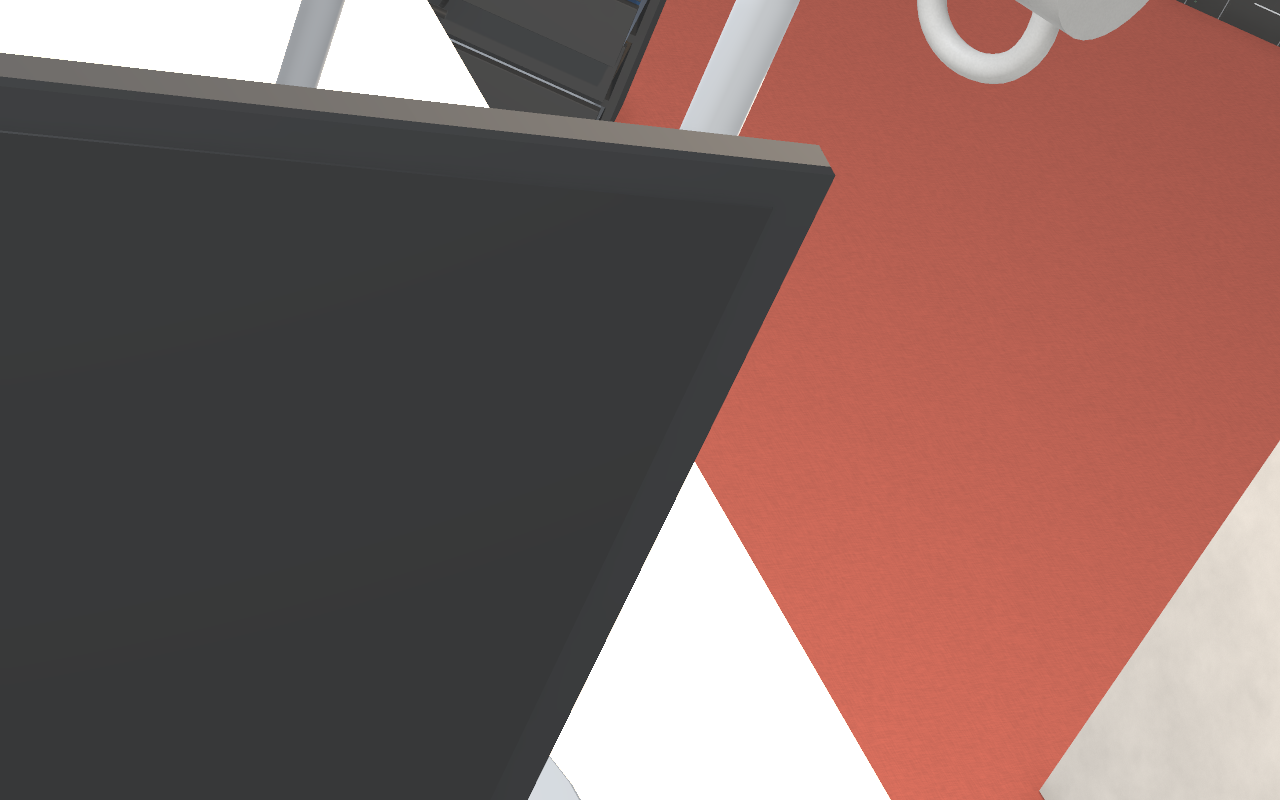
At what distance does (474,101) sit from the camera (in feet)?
4.117

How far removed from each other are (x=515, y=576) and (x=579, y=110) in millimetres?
2420

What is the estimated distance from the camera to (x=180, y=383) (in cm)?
41.2

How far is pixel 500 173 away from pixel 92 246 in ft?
0.216

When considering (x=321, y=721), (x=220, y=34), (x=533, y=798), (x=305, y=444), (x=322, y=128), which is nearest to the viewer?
(x=322, y=128)

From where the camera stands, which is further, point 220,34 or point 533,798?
point 220,34

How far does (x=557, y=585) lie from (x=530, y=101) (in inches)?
95.54

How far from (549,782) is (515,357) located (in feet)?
1.638

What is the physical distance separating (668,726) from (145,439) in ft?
1.880

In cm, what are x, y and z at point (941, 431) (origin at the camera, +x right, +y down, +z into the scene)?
(33.8, 3.5, 278.2)

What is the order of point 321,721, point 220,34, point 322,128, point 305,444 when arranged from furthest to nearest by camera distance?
point 220,34 → point 321,721 → point 305,444 → point 322,128

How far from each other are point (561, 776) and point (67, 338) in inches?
21.21

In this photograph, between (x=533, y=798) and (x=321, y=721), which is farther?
(x=533, y=798)

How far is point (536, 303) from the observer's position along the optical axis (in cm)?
42.3

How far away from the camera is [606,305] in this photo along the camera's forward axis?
42.9 cm

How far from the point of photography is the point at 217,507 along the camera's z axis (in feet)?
1.429

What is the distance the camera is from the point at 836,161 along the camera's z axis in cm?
313.9

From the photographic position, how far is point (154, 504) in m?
0.430

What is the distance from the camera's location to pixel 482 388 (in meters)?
0.434

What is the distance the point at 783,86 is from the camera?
10.609 ft

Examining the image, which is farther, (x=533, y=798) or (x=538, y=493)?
(x=533, y=798)

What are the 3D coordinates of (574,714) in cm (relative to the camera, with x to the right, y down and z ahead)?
(-2.5, 12.1, 95.8)

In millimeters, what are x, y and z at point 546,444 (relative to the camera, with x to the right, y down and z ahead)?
(-17, 8, 449)
